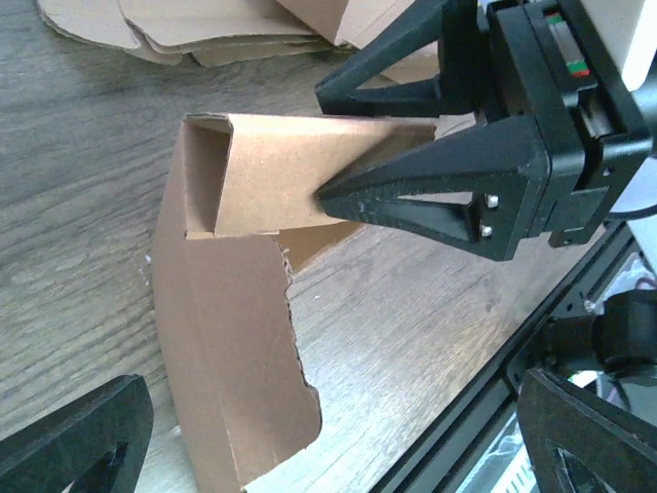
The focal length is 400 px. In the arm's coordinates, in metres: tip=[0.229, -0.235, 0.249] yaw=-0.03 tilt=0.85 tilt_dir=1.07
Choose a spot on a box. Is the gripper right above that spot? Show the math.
Box: at (242, 223)
Going straight down, the gripper lands at: (290, 392)
Gap right in the image ≈ -0.012 m
Gap up in the image ≈ 0.060 m
Image right, in the arm's axes = (cos(yaw), sin(yaw)) = (cos(-0.03), sin(-0.03)) = (1.000, -0.030)
Image up, in the arm's axes = (-sin(yaw), cos(yaw)) = (0.030, 1.000)
Move = gap right × image right + gap up × image up = -0.012 × (1.000, -0.030) + 0.060 × (0.030, 1.000) = (-0.010, 0.060) m
Goal = tip + move = (0.229, -0.235) + (-0.010, 0.060) = (0.219, -0.175) m
Distance to move = √((-0.010)² + 0.060²) = 0.061 m
Lined up (within 0.02 m)? 0.061 ≥ 0.02, so no
